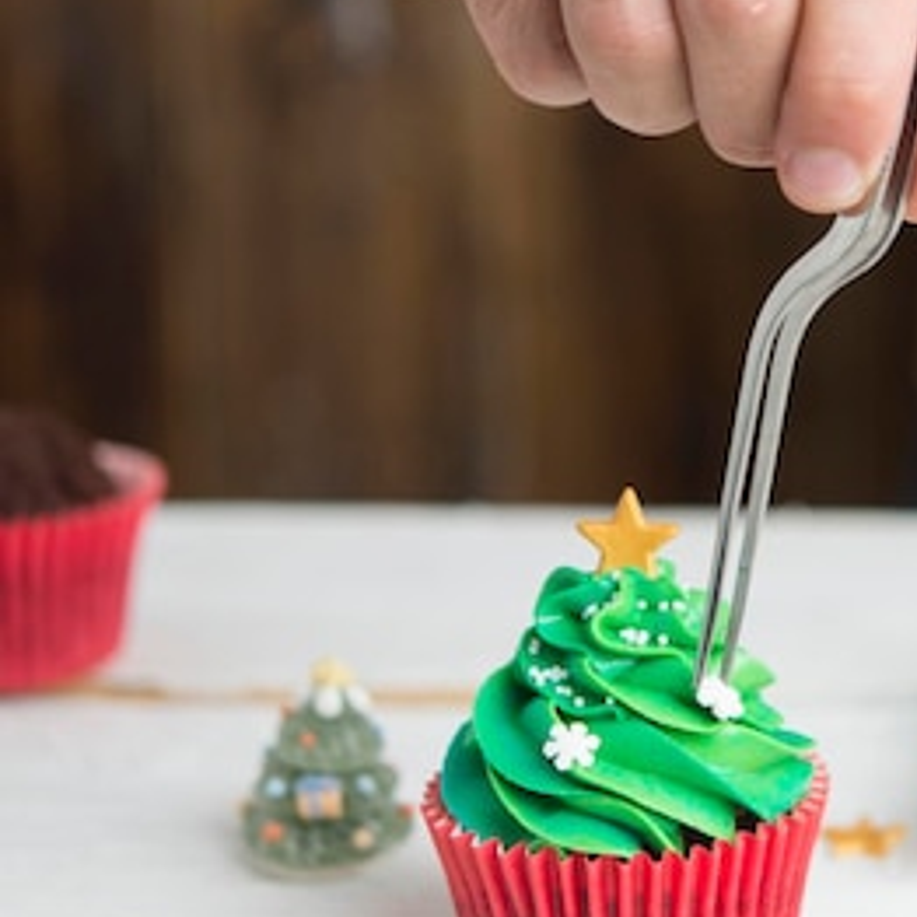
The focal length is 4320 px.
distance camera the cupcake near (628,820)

Around 74.7 cm

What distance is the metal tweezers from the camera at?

Around 71.4 cm

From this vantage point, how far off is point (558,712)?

Around 75.5 cm

